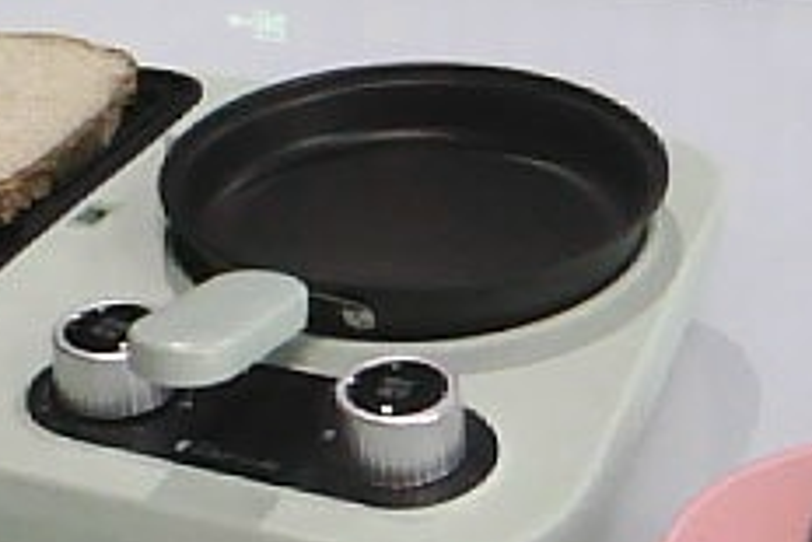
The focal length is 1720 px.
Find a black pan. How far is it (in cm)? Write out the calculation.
Location: (442, 197)
Opposite edges: (162, 201), (659, 201)
Size in pixels = 659 - 162 = 497 px
Physical size ≈ 15.6 cm
Depth = focal length × physical size / size in pixels = 1720 × 15.6 / 497 = 54.0 cm
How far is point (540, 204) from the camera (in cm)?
57.4
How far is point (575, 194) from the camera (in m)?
0.577
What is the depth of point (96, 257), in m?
0.550
